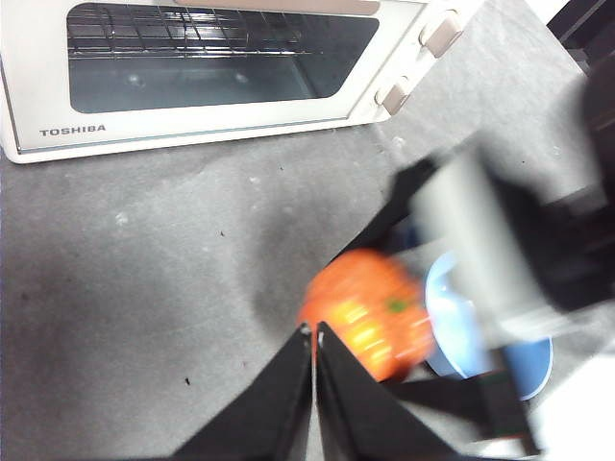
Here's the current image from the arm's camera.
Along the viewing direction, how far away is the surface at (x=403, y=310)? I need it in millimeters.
About 216 millimeters from the camera.
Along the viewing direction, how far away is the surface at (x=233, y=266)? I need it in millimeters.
About 367 millimeters from the camera.
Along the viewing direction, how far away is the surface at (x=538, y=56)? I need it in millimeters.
About 825 millimeters from the camera.
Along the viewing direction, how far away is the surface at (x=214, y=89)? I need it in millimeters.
About 427 millimeters from the camera.
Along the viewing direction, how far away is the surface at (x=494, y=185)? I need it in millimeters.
About 179 millimeters from the camera.
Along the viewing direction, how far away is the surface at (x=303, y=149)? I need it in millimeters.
About 463 millimeters from the camera.
